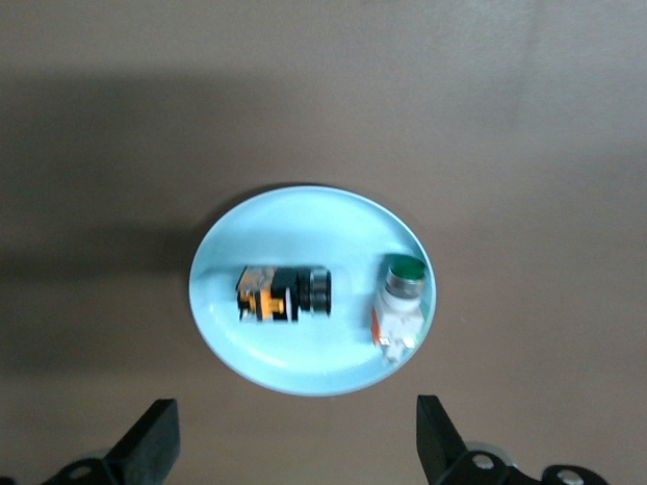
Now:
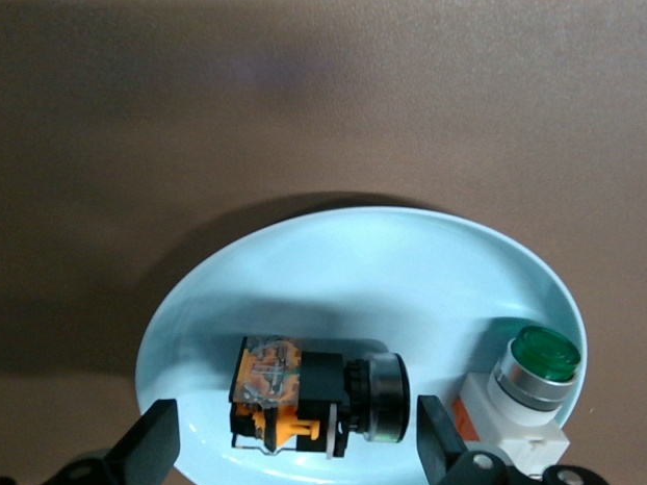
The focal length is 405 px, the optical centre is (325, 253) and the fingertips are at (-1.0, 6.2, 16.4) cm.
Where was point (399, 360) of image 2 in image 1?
[328, 272]
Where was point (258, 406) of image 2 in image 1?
[251, 292]
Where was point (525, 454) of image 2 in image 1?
[399, 325]
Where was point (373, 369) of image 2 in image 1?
[312, 276]
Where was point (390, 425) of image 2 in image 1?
[320, 304]
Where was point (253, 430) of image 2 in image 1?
[250, 309]
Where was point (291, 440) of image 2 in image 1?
[270, 316]
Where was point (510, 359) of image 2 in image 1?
[390, 273]
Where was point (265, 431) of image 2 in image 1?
[256, 309]
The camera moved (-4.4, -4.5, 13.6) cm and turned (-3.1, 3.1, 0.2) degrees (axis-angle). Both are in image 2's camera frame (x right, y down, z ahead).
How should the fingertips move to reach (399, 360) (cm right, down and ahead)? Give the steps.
In image 1: (328, 272)
Lens distortion: small
With the camera's turn undone = (328, 272) rotated by (3.1, -3.1, -0.2) degrees = (306, 250)
Shift in y = 250 - 360 = -110 px
Pixels from centre = 250 - 253 = -3 px
Depth = (focal length * move down - pixels from centre * move ahead) / shift = (405 * (-4.5) - (-3) * 13.6) / (-110) = (-1822.5 - (-40.8)) / (-110) = -1781.7 / (-110) = 16.2 cm
Right of the camera = (x - centre x) * depth / focal length = (399 - 325) * 16.2 / 405 = 3.0 cm
Down from the camera = (y - centre y) * depth / focal length = (360 - 253) * 16.2 / 405 = 4.3 cm
From the fingertips = (right, down, depth) - fingertips = (3.0, 4.3, 16.2) - (-1.0, 6.2, 16.4) = (4.0, -1.9, -0.2) cm
Between the fingers? no
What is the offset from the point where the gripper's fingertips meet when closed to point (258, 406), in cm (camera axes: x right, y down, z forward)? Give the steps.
In image 1: (251, 292)
Lens distortion: small
With the camera's turn undone = (251, 292) rotated by (3.1, -3.1, -0.2) degrees = (229, 271)
Shift in y = 271 - 406 = -135 px
Pixels from centre = 271 - 253 = 18 px
Depth = (focal length * move down - pixels from centre * move ahead) / shift = (405 * (-4.5) - 18 * 13.6) / (-135) = (-1822.5 - 244.8) / (-135) = -2067.3 / (-135) = 15.3 cm
Right of the camera = (x - centre x) * depth / focal length = (258 - 325) * 15.3 / 405 = -2.5 cm
Down from the camera = (y - centre y) * depth / focal length = (406 - 253) * 15.3 / 405 = 5.8 cm
From the fingertips = (right, down, depth) - fingertips = (-2.5, 5.8, 15.3) - (-1.0, 6.2, 16.4) = (-1.5, -0.4, -1.1) cm
Between the fingers? yes
